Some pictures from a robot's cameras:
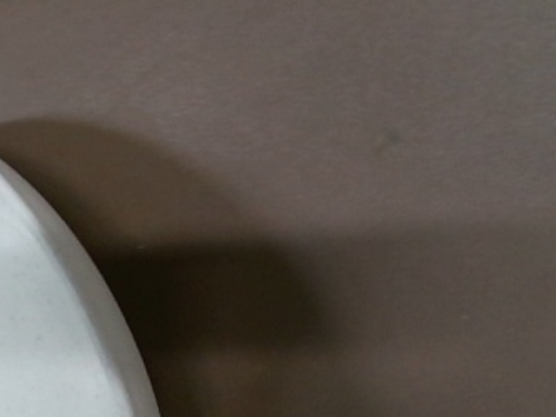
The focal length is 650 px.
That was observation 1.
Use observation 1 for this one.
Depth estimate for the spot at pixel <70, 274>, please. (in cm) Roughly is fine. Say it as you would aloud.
fourteen centimetres
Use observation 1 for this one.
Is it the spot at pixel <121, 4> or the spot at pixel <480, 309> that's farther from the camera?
the spot at pixel <121, 4>
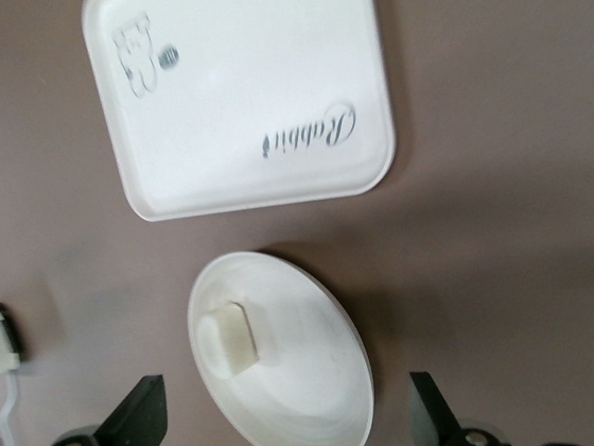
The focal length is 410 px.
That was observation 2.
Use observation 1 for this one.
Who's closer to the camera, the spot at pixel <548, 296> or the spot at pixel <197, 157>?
the spot at pixel <548, 296>
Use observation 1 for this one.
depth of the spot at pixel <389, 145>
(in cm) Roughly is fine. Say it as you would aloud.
sixteen centimetres
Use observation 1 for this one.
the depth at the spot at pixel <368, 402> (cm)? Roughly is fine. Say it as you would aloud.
sixteen centimetres
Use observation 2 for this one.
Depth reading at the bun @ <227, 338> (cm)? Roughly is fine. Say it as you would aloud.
thirty-six centimetres
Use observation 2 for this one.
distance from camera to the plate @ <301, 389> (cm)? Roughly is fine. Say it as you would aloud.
thirty-six centimetres
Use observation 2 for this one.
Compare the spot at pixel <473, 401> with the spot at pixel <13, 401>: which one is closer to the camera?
the spot at pixel <473, 401>
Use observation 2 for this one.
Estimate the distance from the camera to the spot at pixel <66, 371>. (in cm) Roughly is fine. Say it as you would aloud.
seventy-one centimetres
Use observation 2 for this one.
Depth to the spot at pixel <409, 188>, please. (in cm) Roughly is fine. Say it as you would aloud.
twenty-six centimetres
